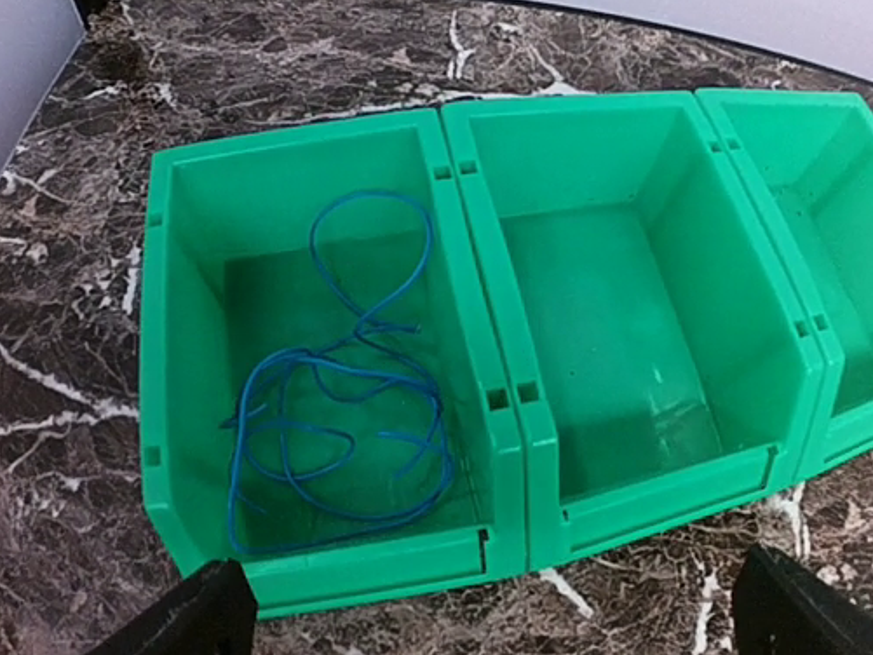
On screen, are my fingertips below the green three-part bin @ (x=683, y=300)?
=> yes
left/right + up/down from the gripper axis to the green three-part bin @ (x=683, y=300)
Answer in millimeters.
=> right by 95, down by 36
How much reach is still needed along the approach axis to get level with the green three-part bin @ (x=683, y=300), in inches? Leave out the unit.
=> 7.5
